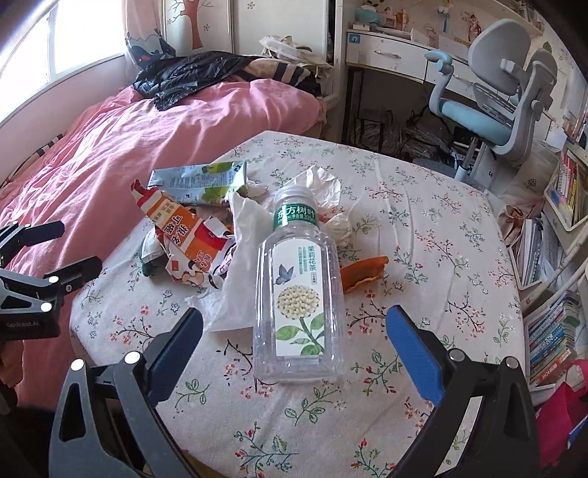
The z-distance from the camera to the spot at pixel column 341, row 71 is 85.2cm.
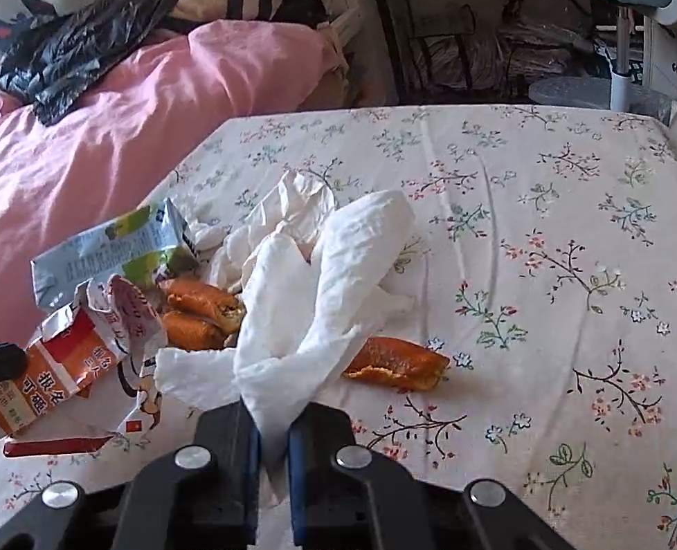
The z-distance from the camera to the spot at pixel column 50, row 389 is 17.4cm.
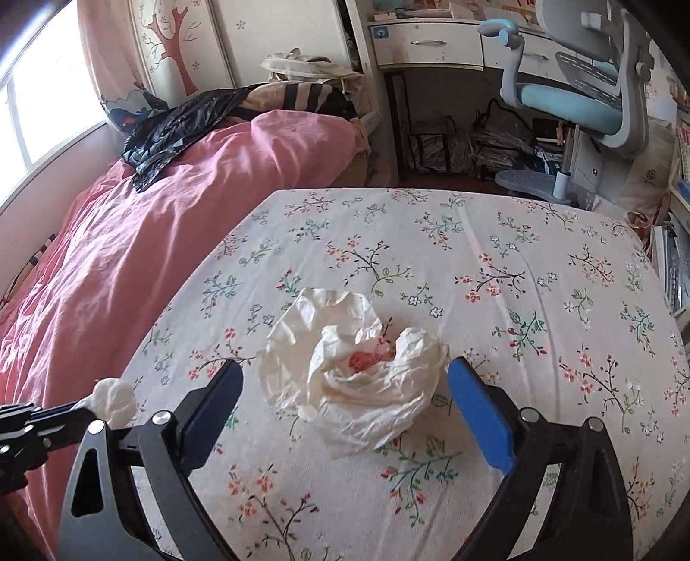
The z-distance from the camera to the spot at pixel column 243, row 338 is 18.5cm.
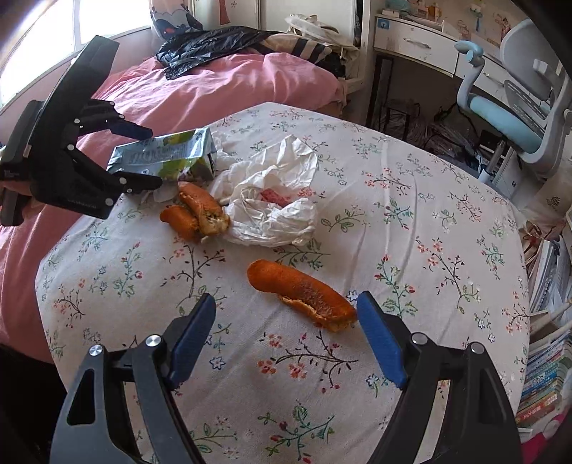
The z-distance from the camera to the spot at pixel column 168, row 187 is 20.0cm.
